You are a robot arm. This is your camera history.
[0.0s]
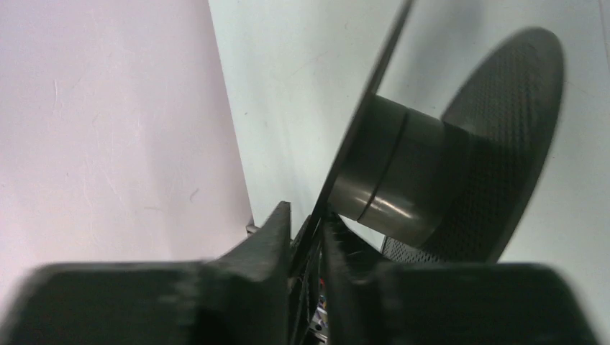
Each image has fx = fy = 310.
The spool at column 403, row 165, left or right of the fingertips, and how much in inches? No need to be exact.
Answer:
right: 2
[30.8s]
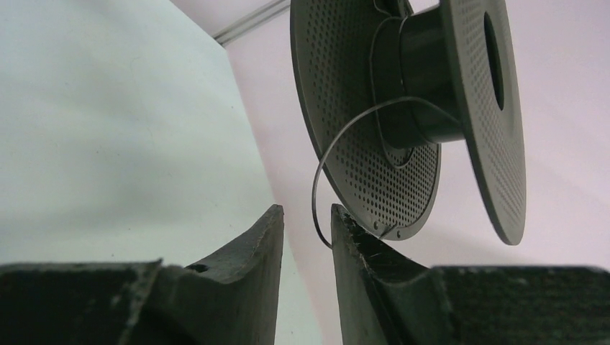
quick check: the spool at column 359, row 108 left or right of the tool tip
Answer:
right
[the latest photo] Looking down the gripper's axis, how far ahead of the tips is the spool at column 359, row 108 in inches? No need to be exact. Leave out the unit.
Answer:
2
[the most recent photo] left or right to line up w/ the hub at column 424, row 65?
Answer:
right
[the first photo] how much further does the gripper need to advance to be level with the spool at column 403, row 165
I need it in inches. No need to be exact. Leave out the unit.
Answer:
1
